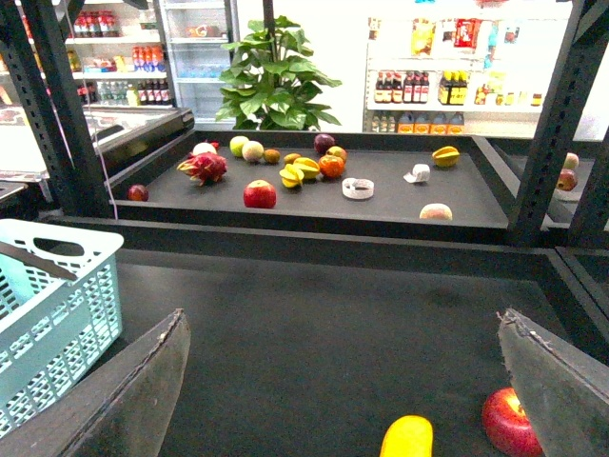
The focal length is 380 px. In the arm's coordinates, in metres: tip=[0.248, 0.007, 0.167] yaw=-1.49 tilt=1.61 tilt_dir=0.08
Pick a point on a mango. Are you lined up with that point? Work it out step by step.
Mango: pixel (408, 437)
Going straight down, the gripper lands: below the image
Error right in the image: about 0.109 m
Error up in the image: about 0.216 m
Image right, in the arm's axes = (cos(yaw), sin(yaw)) = (cos(-1.49), sin(-1.49)) = (0.081, -0.997)
Image up, in the arm's axes = (-sin(yaw), cos(yaw)) = (0.997, 0.081)
Move = error right * image right + error up * image up = 0.109 * (0.081, -0.997) + 0.216 * (0.997, 0.081) = (0.224, -0.091) m
Target = tip + move = (0.248, 0.007) + (0.224, -0.091) = (0.472, -0.084) m
Distance to move = sqrt(0.224^2 + (-0.091)^2) = 0.242 m
Lined up (within 0.02 m)? 0.242 >= 0.02, so no
